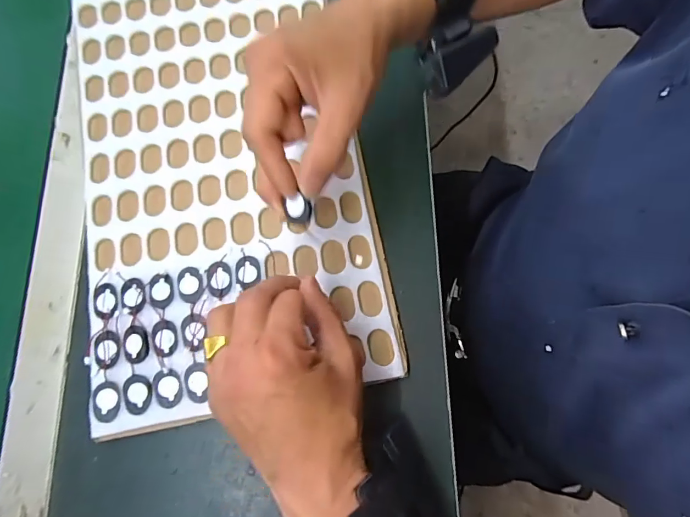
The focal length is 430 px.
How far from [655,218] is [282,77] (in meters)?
0.203

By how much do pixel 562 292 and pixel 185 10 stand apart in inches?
15.82

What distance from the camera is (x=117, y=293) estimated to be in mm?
342

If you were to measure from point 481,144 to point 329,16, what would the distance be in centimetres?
93.3

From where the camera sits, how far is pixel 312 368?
0.787 feet

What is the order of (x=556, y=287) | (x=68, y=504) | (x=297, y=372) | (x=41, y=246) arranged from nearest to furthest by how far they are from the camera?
1. (x=297, y=372)
2. (x=556, y=287)
3. (x=68, y=504)
4. (x=41, y=246)

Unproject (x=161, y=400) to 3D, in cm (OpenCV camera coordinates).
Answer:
(-13.6, 10.6, 32.0)

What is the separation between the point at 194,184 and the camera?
1.200 ft

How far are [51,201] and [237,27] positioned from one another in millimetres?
234

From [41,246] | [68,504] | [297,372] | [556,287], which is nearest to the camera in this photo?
[297,372]

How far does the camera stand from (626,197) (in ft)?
0.698

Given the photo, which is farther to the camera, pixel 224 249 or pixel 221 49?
pixel 221 49

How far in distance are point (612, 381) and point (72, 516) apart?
373 mm

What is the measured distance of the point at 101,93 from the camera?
38.6 cm

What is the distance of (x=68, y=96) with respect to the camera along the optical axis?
397 millimetres

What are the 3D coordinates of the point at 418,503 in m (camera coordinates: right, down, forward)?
(0.050, 0.167, 0.292)

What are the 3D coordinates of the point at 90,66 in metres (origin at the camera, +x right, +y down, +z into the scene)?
(-0.232, -0.175, 0.392)

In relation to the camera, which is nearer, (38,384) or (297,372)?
(297,372)

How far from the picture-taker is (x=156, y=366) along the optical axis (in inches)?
12.82

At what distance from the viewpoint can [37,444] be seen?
32.8 cm

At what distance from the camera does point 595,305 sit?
22.6cm

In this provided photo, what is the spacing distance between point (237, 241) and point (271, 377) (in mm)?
156

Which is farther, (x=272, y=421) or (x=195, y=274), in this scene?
(x=195, y=274)
